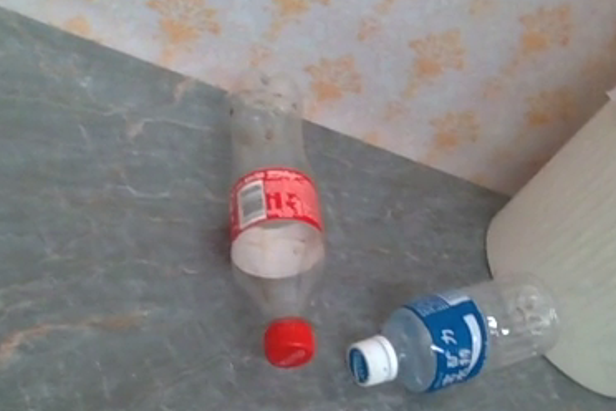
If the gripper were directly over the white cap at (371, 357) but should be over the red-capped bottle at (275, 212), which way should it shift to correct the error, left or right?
left
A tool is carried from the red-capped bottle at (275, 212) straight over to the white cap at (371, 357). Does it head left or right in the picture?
right
